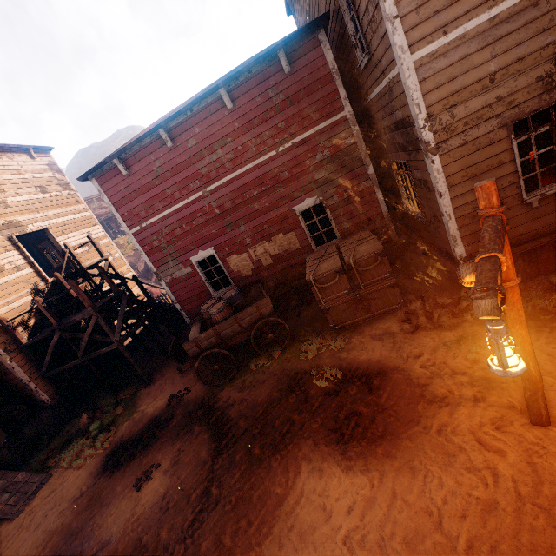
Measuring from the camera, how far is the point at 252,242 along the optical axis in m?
9.27

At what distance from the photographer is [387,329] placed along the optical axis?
22.5ft

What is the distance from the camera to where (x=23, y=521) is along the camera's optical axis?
22.5ft

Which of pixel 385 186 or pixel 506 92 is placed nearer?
pixel 506 92

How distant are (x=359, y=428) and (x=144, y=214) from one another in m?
8.75

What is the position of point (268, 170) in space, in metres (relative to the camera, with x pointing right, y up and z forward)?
(-0.30, 3.22, 8.34)

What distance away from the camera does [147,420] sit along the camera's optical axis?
8.23 meters

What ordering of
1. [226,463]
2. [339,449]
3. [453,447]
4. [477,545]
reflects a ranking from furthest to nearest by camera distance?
[226,463] > [339,449] > [453,447] > [477,545]

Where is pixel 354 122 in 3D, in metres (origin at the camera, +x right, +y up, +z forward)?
(2.11, 4.27, 7.61)

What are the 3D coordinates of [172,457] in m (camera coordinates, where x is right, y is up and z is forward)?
(-2.43, -4.13, 6.41)

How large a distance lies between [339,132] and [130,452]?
405 inches

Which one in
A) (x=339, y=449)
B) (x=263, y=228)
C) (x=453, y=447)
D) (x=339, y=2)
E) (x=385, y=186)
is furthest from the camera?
(x=385, y=186)

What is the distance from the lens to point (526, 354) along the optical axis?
10.8 ft

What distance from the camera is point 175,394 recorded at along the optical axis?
8570 mm

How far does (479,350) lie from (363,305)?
2.80 metres

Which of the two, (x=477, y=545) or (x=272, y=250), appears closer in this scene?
(x=477, y=545)

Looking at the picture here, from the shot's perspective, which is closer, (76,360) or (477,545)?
(477,545)

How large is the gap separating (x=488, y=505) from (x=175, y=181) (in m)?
9.77

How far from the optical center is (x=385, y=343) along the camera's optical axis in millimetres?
6441

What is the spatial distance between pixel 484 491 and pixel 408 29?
6.77m

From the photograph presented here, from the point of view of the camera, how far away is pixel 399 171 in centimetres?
754

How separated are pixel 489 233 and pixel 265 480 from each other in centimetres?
503

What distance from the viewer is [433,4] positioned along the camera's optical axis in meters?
4.40
